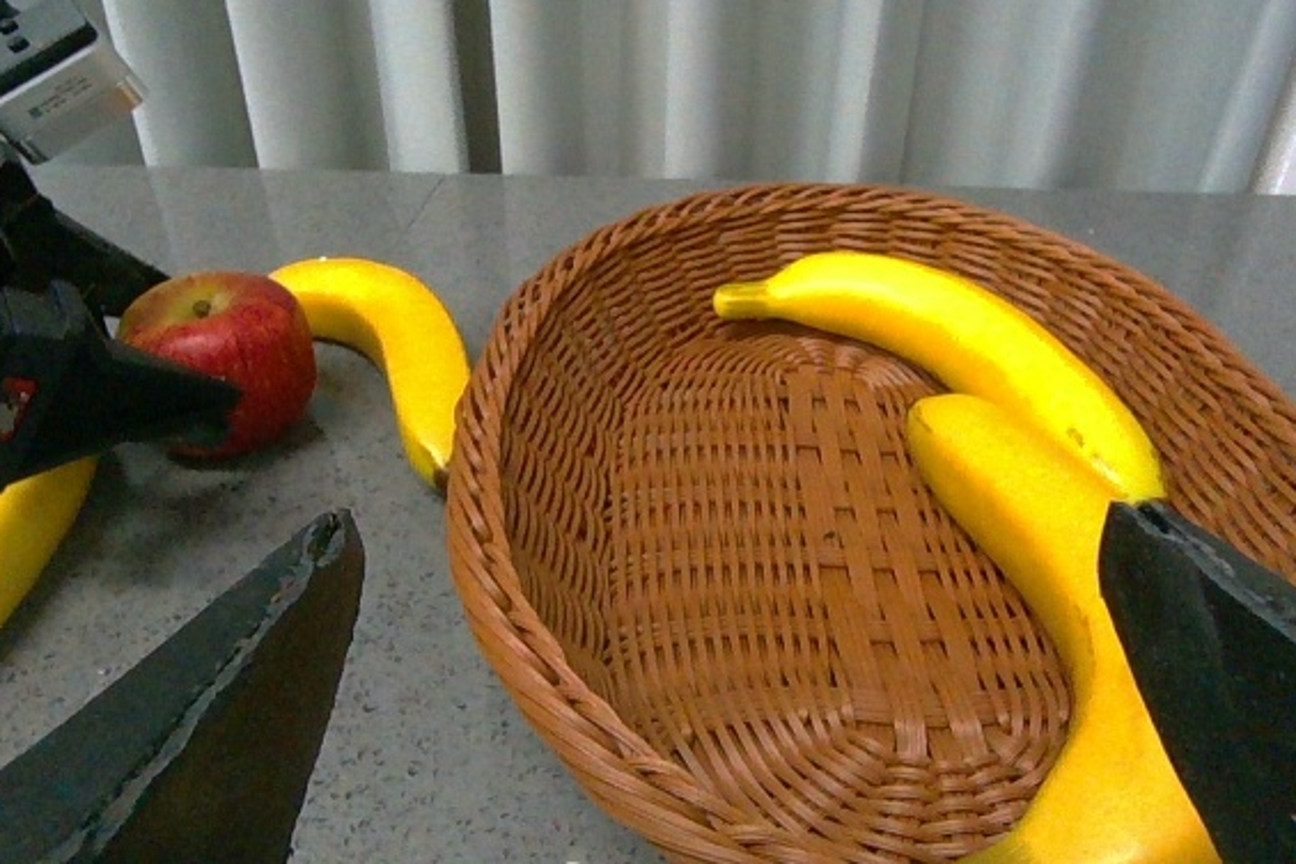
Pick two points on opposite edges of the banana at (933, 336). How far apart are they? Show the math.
Real span ≈ 15.4 cm
Opposite edges: (780, 270), (1138, 425)
Apparent span = √((1138 - 780)² + (425 - 270)²) = 390 px
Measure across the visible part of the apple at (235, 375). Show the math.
Real span ≈ 7.1 cm
Opposite edges: (187, 275), (267, 443)
Apparent span = √((267 - 187)² + (443 - 275)²) = 186 px
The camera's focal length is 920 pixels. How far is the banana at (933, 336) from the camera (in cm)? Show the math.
Distance from the camera = focal length · real span / apparent span = 920 · 15.4 / 390 = 36.3 cm
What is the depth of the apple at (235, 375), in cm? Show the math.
Distance from the camera = focal length · real span / apparent span = 920 · 7.1 / 186 = 35.1 cm
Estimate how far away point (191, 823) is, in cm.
7.0
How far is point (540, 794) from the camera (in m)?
0.239
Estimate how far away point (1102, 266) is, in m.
0.361
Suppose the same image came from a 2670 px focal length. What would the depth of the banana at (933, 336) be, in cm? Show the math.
Distance from the camera = focal length · real span / apparent span = 2670 · 15.4 / 390 = 105.4 cm
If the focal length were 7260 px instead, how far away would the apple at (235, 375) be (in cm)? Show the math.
Distance from the camera = focal length · real span / apparent span = 7260 · 7.1 / 186 = 277.1 cm
